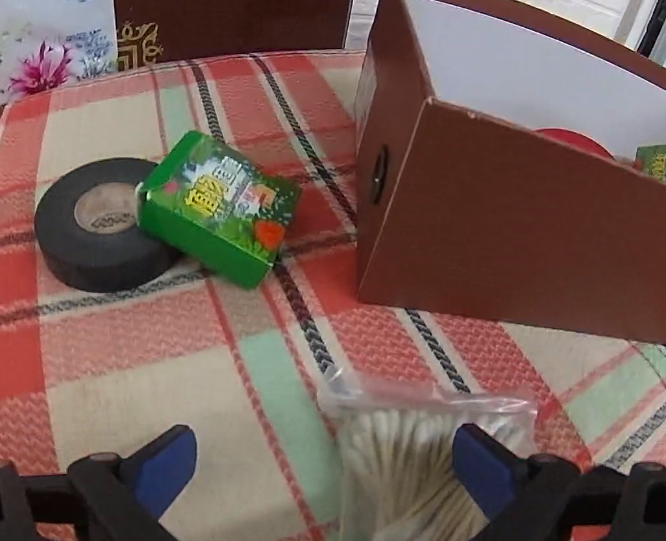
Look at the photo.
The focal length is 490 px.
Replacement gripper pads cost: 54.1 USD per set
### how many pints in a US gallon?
8 pints

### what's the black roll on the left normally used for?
Taping or insulating things

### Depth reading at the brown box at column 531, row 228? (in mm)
about 172 mm

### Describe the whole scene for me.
A table is covered with a red, beige and green plaid cloth. On it are a roll of black tape with a small green box leaning on it, a clear bag of cotton swabs, and an open brown box with a white interior. Two dark gripper fingers with blue pads show at the bottom edge.

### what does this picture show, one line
A gripper's view of a plaid-covered table with black tape, a small green box, a bag of cotton swabs and an open brown box.

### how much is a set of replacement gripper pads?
A set costs 54.1 USD.

